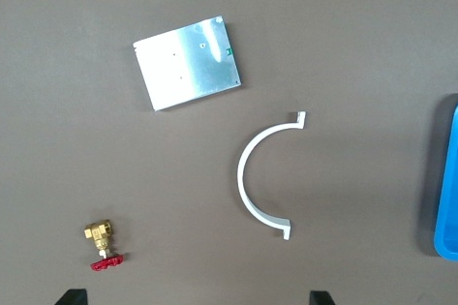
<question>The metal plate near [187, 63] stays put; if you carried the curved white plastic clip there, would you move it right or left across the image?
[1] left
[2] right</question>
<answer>1</answer>
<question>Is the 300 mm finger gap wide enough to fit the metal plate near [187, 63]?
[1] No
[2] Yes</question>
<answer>2</answer>
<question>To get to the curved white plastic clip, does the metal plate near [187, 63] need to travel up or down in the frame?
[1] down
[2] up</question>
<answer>1</answer>
